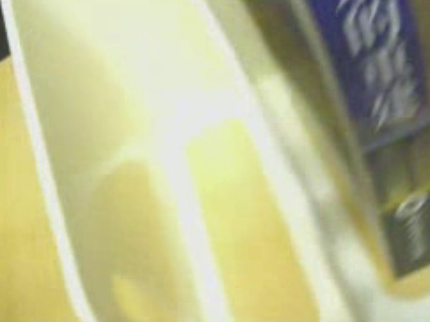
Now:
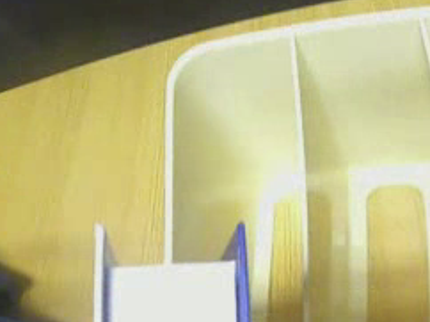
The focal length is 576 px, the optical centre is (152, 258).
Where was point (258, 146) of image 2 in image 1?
[136, 68]
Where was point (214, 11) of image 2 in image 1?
out of view
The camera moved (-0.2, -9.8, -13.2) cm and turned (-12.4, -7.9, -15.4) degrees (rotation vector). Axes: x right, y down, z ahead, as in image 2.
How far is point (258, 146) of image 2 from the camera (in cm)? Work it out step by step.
Same point in image 1: (136, 68)
Lens distortion: too large to triangulate
Estimated depth ≈ 43.4 cm
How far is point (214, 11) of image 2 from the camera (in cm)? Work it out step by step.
Same point in image 1: out of view, so can't triangulate
Estimated depth ≈ 56.1 cm
